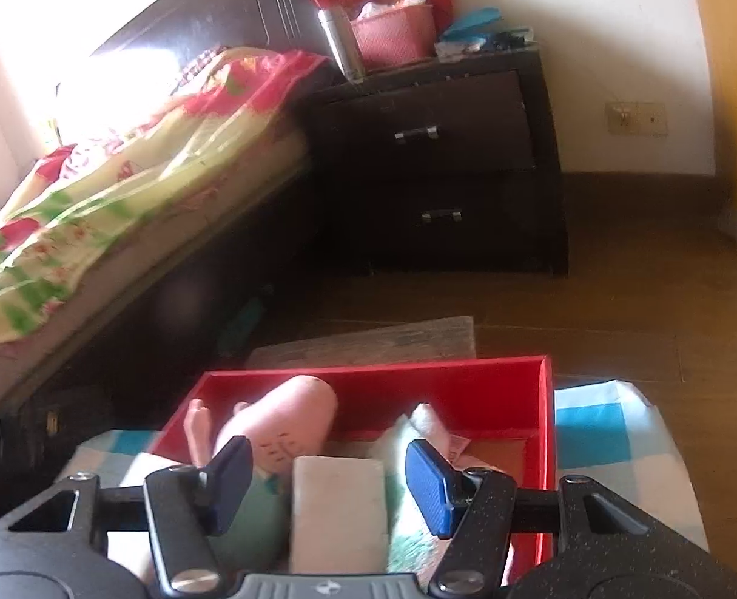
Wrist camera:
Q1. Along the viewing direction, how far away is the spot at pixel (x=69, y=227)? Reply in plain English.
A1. Roughly 22.5 inches.

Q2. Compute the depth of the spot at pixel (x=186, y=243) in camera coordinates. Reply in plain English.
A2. Close to 28.4 inches.

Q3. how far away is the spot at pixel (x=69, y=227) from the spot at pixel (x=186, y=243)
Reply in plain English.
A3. I get 8.1 inches.

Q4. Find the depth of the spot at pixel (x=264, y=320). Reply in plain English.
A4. I'd estimate 43.1 inches.

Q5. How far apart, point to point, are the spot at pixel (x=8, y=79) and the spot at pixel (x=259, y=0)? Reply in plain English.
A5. Straight line: 81.7 inches.

